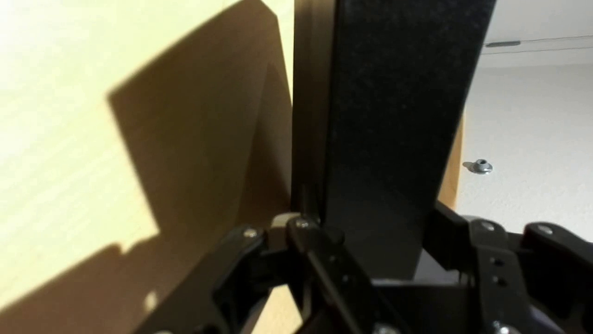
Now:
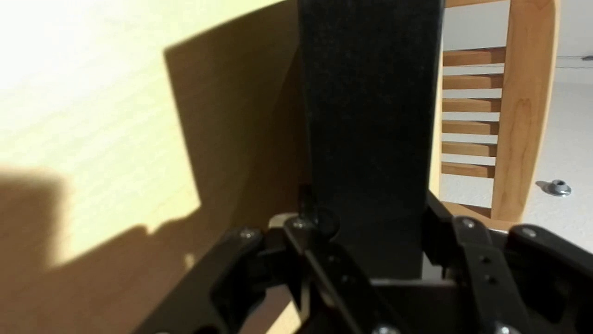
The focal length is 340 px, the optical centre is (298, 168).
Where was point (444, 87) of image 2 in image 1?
hidden
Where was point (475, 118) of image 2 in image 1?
hidden
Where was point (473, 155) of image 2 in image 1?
hidden
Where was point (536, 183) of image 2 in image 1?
[463, 164]
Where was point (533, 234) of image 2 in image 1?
on the gripper
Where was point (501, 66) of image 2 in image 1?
hidden
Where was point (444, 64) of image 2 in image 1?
hidden
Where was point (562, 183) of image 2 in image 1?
[484, 162]
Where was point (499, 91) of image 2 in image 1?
hidden
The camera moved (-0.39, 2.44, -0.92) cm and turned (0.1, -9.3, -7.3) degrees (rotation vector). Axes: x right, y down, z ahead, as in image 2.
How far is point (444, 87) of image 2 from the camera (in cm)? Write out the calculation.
Same point in image 1: hidden, so can't triangulate
Depth by eye ≈ 60.1 cm
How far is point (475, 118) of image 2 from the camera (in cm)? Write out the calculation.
Same point in image 1: hidden, so can't triangulate
Depth by eye ≈ 62.8 cm
